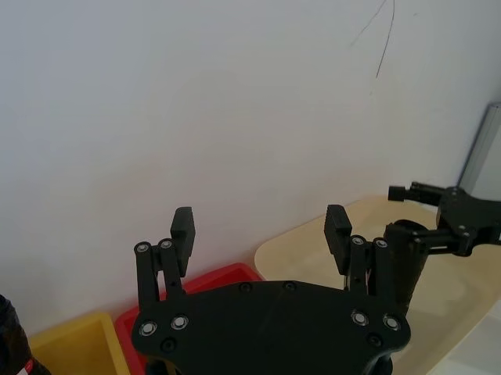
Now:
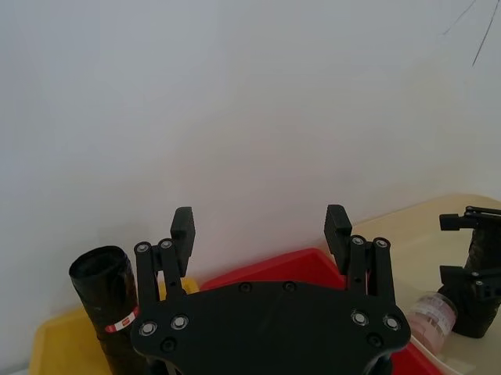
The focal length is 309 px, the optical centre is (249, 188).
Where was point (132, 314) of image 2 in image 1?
[22, 371]
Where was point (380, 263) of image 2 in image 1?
on the gripper
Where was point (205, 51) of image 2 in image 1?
[97, 60]
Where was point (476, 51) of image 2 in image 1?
[378, 65]
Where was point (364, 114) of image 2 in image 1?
[280, 125]
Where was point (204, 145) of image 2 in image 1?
[106, 164]
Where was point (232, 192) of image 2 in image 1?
[144, 213]
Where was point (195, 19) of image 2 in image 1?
[81, 22]
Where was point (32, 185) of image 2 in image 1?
out of view
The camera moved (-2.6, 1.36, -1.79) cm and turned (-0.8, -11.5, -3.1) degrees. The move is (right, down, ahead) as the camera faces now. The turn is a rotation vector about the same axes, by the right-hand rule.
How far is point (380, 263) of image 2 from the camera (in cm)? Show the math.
Match in image 1: it moves with the camera, so can't triangulate
Estimated depth ≈ 14.2 cm
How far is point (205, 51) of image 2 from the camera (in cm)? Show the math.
Match in image 1: (97, 60)
Lens distortion: small
Without the rotation = (97, 60) rotated by (0.8, 11.5, 3.1) degrees = (174, 58)
Shift in x = 174 − 205 = -31 px
Pixels from centre = 174 − 249 = -75 px
Depth = (focal length × move right − pixels from centre × move ahead) ÷ shift = (309 × (-2.6) − (-75) × (-1.79)) ÷ (-31) = (-803.4 − 134.25) ÷ (-31) = -937.65 ÷ (-31) = 30.2 cm
